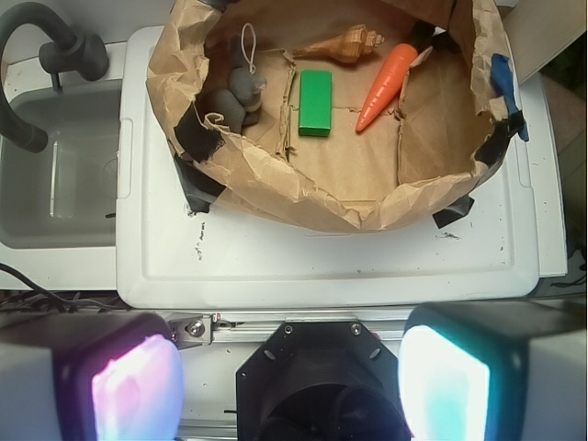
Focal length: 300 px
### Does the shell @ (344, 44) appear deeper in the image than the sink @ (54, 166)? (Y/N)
N.

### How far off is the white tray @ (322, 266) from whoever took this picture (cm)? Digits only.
29

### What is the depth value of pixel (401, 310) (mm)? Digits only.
277

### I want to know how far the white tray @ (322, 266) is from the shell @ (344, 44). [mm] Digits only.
210

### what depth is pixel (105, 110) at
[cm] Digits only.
35

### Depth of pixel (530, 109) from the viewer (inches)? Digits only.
12

